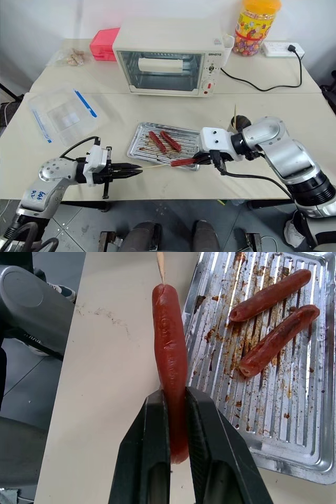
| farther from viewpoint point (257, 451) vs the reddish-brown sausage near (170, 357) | point (257, 451) |
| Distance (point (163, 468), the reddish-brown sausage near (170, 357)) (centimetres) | 4.9 |
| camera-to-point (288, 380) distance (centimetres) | 17.7 |
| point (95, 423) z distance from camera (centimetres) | 15.8 |
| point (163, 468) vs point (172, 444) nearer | point (163, 468) |
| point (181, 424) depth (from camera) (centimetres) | 8.8 |
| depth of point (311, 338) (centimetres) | 18.8 |
